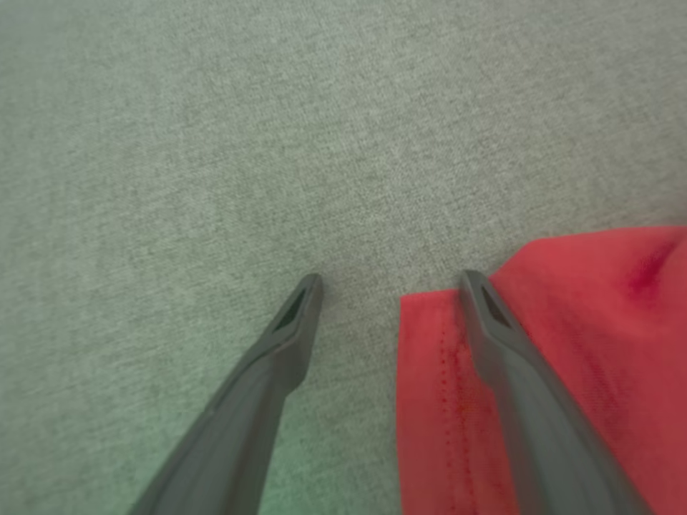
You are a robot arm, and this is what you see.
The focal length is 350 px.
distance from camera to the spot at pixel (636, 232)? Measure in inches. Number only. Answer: 3.5
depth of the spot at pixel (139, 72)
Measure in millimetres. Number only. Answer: 128
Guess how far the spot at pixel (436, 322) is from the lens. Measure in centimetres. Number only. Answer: 9.2
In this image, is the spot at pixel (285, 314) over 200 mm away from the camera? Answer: No
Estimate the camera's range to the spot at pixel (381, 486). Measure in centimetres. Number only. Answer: 8.5
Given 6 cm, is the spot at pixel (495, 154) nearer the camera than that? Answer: No
